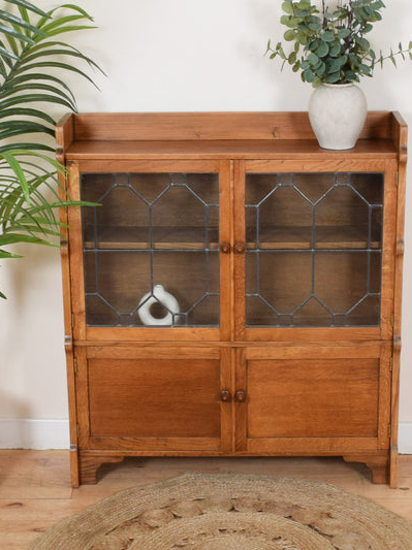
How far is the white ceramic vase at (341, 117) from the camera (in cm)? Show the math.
Edge pixels: (337, 84), (337, 150)
True span ≈ 20.1 cm
Span in pixels = 150 - 84 = 66 px
Focal length ≈ 870 px
Distance from the camera = focal length * true span / span in pixels = 870 * 20.1 / 66 = 265.0 cm
